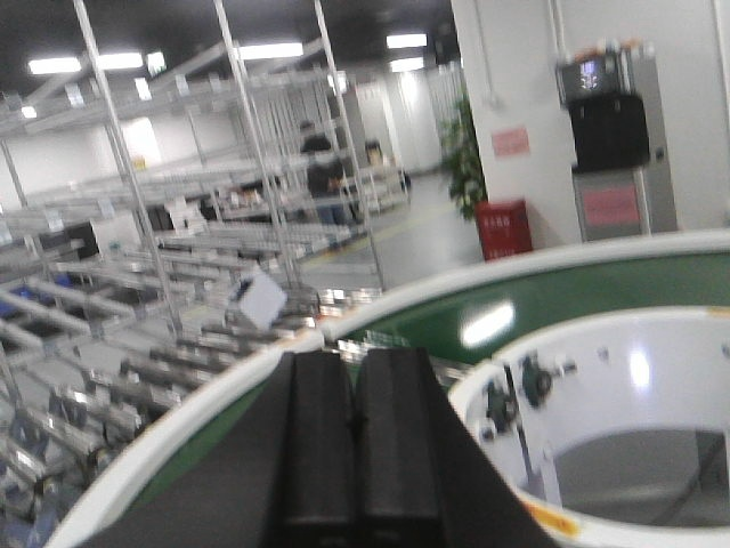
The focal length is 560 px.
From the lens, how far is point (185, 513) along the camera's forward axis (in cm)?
7.1

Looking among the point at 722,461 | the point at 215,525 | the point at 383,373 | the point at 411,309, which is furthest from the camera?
the point at 411,309

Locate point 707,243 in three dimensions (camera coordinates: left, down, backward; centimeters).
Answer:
(-87.7, -1.4, -137.9)

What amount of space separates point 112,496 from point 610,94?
281.7 cm

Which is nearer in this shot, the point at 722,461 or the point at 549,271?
the point at 722,461

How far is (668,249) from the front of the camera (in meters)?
1.42

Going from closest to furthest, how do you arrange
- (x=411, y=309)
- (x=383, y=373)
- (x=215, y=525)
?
(x=215, y=525) → (x=383, y=373) → (x=411, y=309)

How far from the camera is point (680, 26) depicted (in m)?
2.86

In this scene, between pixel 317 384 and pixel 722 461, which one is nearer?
pixel 317 384

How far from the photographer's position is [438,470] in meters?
0.08

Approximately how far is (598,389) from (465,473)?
3.554ft

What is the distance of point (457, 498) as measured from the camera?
0.254ft

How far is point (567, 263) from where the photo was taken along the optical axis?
4.958ft

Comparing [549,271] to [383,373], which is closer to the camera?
[383,373]

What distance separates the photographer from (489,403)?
3.035 feet

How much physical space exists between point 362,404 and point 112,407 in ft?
4.79

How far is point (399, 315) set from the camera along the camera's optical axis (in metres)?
1.44

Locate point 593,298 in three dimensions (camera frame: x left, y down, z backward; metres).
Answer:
(-0.550, 0.110, -1.265)

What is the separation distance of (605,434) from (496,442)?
264 mm

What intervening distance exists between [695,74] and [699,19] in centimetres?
26.3

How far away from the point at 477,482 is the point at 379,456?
1.5 cm

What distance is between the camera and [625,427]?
1.05 m

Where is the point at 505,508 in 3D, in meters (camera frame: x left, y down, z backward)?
(-0.021, 0.035, -0.076)
